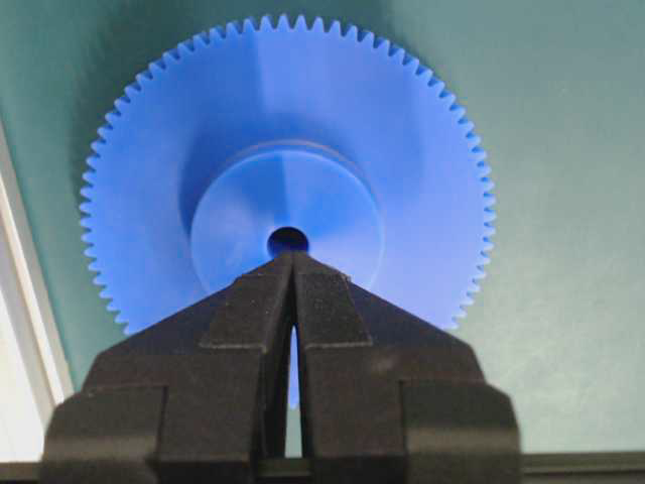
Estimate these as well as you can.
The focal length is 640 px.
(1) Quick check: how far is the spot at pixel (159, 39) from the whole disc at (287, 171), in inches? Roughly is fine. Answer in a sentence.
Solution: As the crow flies, the spot at pixel (159, 39) to the whole disc at (287, 171) is 2 inches.
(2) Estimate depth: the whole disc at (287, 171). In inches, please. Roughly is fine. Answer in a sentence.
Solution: The depth at the whole disc at (287, 171) is 7 inches.
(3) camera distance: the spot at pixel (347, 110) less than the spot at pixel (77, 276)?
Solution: yes
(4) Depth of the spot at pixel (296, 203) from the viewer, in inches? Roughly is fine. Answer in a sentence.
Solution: The distance from the camera to the spot at pixel (296, 203) is 7 inches.
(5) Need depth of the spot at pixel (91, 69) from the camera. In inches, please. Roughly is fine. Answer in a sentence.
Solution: The photo places the spot at pixel (91, 69) at a depth of 7 inches.
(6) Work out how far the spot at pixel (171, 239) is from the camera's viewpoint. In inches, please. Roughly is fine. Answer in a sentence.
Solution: Measured from the camera, the spot at pixel (171, 239) is 8 inches away.
